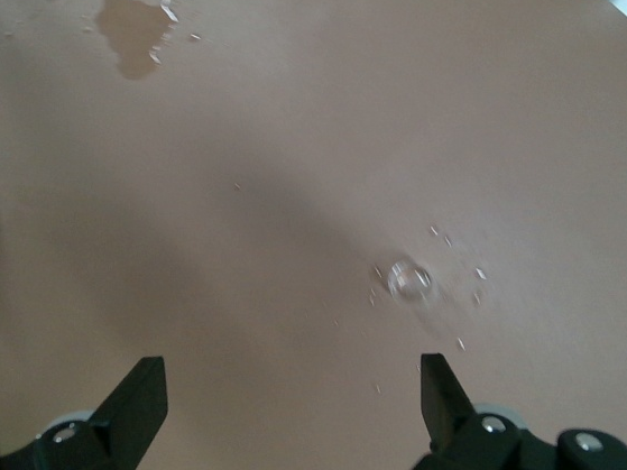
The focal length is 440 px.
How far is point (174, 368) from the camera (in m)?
0.582
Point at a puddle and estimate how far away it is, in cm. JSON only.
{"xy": [135, 29], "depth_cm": 65.4}
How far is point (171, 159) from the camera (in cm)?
61.7
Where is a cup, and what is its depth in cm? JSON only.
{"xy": [408, 280], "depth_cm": 52.7}
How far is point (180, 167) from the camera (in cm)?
61.2
